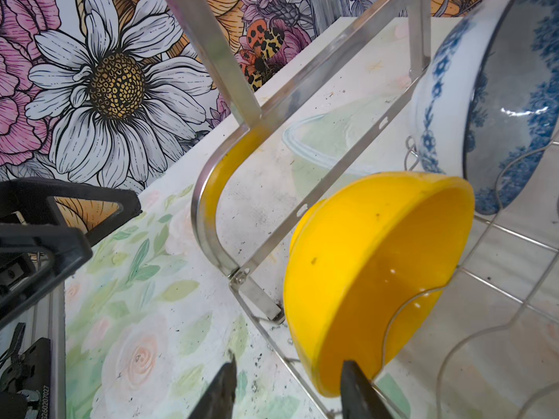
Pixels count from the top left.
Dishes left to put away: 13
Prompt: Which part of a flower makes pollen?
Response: The anther, on the stamen.

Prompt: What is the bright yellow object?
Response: It is a bowl tipped on its side in a wire rack.

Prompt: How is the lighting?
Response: Bright and fairly even.

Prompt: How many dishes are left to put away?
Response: There are 13 dishes left to put away.

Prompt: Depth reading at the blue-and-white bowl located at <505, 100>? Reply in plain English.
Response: Estimated at 18.5 cm.

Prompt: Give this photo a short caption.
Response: Bowls drying in a metal dish rack

